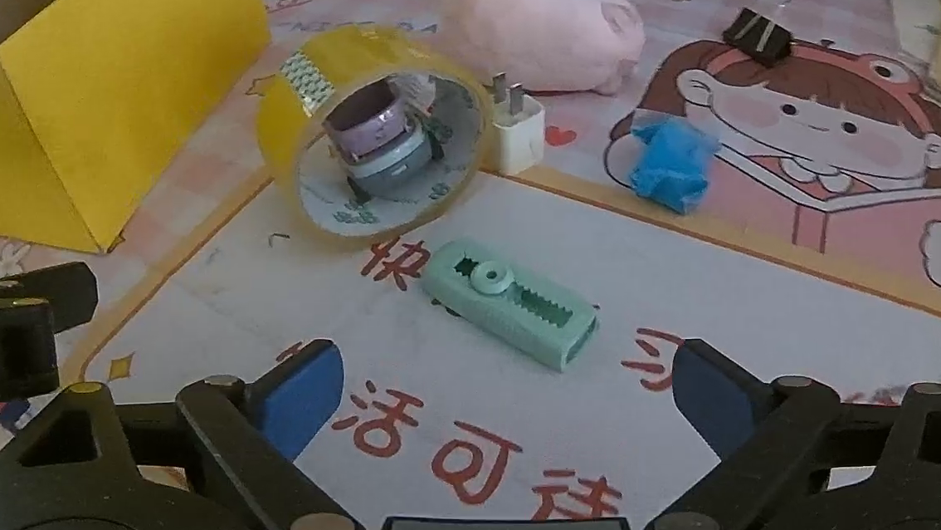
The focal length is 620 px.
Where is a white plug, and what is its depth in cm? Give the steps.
Location: (519, 135)
Opposite edges: (517, 83), (517, 174)
Span in pixels = 174 - 83 = 91 px
Physical span ~ 4.2 cm
Distance from the camera = focal length * physical span / span in pixels = 620 * 4.2 / 91 = 28.6 cm
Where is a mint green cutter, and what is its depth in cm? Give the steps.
Location: (510, 306)
Opposite edges: (489, 334), (526, 269)
Span in pixels = sqrt((526 - 489)**2 + (334 - 269)**2) = 75 px
Physical span ~ 2.7 cm
Distance from the camera = focal length * physical span / span in pixels = 620 * 2.7 / 75 = 22.3 cm
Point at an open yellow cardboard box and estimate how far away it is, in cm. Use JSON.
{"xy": [62, 81], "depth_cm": 22.2}
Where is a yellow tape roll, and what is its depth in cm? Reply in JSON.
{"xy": [373, 135], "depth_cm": 25.1}
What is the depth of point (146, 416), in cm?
7.7
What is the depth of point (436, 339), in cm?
22.3
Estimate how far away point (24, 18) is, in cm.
38.6
